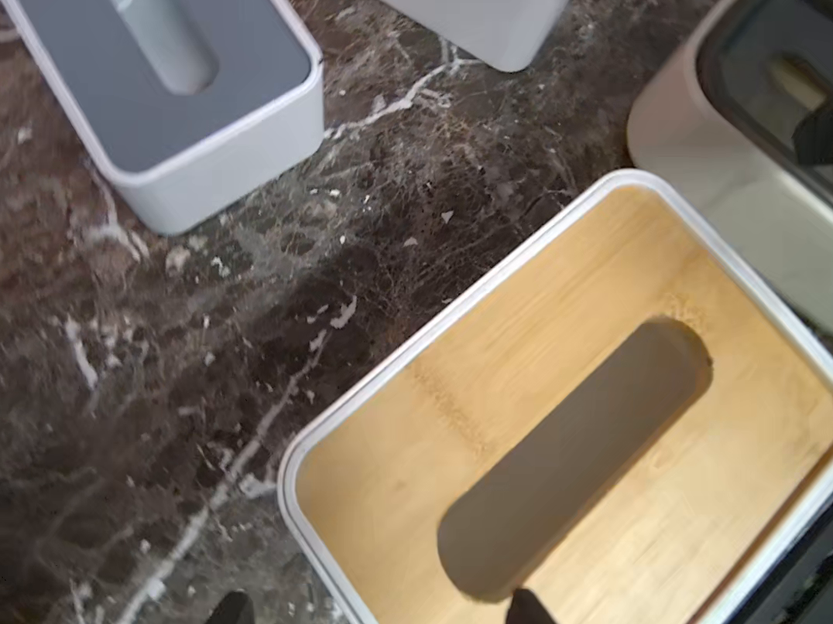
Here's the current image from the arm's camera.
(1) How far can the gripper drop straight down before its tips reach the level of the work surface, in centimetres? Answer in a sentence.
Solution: The tips are 18.5 centimeters up.
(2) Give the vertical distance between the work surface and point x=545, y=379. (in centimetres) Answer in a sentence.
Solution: Its height is 11.8 centimeters.
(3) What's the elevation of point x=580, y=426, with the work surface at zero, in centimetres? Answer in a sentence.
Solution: Its height is 11.8 centimeters.
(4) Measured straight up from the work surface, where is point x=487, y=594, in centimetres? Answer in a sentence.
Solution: It's 11.8 centimeters up.
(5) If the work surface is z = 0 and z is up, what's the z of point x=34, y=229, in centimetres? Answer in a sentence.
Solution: It's 0.0 centimeters up.
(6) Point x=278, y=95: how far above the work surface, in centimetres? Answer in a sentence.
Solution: It's 5.6 centimeters up.
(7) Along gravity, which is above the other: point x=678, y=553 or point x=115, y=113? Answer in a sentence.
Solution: It's point x=678, y=553.
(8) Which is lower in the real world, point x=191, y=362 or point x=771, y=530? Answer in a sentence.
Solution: Point x=191, y=362 is lower.
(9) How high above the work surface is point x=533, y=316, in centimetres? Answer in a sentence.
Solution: It's 11.8 centimeters up.
